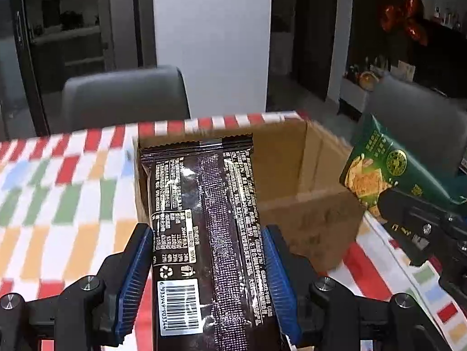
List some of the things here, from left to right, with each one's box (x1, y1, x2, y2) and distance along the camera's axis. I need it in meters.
gray chair: [62, 66, 190, 132]; 0.772 m
open cardboard box: [135, 119, 365, 272]; 0.389 m
red balloon: [381, 5, 402, 33]; 1.860 m
red balloon: [404, 19, 428, 46]; 1.775 m

